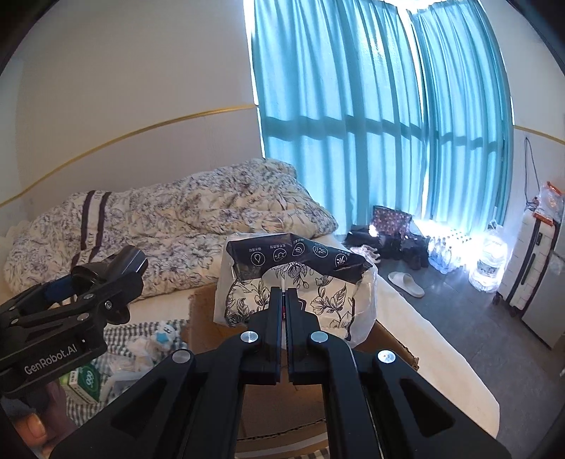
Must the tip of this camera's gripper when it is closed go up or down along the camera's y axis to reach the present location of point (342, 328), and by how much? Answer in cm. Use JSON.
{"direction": "down", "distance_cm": 2.2}

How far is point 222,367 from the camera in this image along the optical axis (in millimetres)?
61

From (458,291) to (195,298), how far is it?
1.634m

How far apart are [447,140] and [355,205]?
114.2 cm

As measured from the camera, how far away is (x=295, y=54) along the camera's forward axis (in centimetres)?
110.1

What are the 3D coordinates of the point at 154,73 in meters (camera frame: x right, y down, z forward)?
(-0.774, -0.992, 0.869)

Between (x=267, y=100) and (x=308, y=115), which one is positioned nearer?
(x=267, y=100)

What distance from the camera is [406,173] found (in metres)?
1.733

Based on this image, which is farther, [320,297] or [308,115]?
[308,115]

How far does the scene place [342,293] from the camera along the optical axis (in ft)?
0.444

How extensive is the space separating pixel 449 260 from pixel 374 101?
1357 mm

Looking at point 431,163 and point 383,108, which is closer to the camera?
point 383,108

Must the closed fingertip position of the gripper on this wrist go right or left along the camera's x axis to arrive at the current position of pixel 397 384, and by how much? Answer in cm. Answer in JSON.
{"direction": "right", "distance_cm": 3.5}

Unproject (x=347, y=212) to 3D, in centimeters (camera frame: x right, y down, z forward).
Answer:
(54.1, -20.7, 174.2)

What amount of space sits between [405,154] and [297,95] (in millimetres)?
1119

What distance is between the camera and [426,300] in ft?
3.779

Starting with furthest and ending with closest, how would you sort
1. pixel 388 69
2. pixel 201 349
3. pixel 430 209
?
pixel 430 209 > pixel 388 69 > pixel 201 349

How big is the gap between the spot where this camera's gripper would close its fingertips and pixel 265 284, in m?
0.016

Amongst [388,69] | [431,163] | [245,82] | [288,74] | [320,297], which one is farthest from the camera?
[431,163]

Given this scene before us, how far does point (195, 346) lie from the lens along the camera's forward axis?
0.255m

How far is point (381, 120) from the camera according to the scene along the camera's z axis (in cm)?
148.9

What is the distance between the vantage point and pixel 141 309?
52.3 cm

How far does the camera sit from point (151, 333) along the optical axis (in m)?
0.430

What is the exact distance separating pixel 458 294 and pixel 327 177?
1295mm

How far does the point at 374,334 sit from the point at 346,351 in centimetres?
20.6

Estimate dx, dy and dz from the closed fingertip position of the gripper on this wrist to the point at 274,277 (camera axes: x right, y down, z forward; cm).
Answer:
(-0.6, -1.1, 1.0)

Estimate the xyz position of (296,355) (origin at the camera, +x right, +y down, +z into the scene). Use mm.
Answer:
(5, 43, 71)
